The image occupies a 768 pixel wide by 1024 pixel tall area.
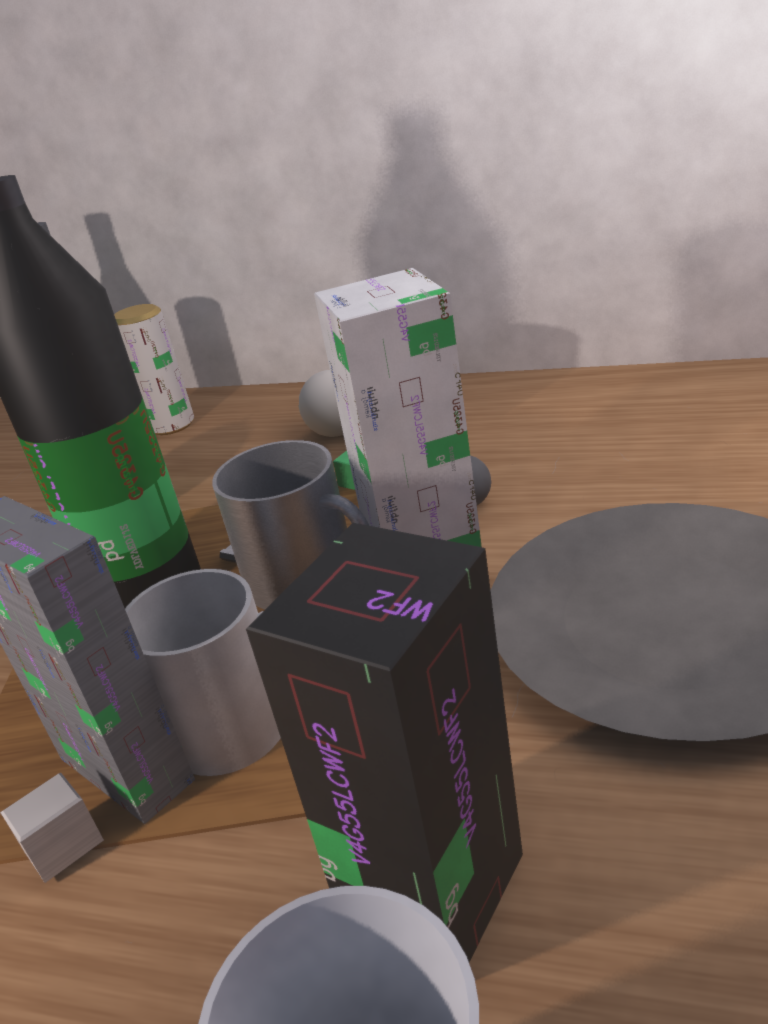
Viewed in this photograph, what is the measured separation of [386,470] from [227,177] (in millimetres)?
498

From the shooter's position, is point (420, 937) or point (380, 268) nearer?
point (420, 937)

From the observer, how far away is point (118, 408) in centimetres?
56.4

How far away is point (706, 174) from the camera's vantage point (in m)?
0.77

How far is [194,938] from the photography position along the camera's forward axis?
1.343 feet

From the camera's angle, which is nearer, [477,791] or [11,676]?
[477,791]

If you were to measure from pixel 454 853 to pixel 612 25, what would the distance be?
69.9 centimetres

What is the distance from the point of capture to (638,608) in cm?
55.3

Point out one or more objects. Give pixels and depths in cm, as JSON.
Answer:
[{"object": "box", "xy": [402, 404], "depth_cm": 52.6}, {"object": "can", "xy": [155, 367], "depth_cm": 88.6}]

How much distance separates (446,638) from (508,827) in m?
0.14

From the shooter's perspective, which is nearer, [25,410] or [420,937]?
[420,937]

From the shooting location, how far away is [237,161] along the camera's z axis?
34.33 inches

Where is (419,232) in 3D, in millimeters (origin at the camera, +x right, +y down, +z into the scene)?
(36, -287, 866)

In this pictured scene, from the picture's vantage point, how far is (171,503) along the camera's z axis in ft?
2.04

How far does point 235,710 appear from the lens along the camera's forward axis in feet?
1.55

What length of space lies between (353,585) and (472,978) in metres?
0.13

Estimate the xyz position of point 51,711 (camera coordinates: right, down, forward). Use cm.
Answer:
(-18.8, 11.3, 47.7)

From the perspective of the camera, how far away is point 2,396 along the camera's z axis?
0.55 meters
